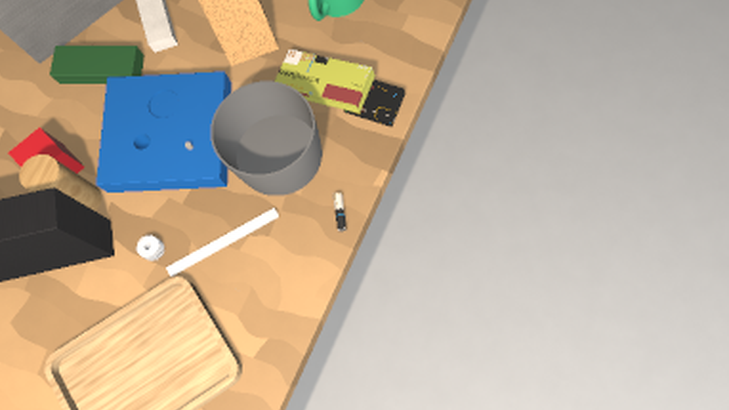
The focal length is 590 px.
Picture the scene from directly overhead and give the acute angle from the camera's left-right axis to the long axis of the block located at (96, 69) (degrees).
2 deg
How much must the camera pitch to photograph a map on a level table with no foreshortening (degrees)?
21 deg
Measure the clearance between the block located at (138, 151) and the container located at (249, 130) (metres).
0.007m
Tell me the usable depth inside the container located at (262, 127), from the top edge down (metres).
0.065m
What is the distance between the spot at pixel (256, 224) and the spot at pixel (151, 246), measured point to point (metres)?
0.117m
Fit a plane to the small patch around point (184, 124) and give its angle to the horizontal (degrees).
1 deg
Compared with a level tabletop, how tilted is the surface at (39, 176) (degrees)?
0 deg
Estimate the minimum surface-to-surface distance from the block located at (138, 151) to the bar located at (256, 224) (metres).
0.053m
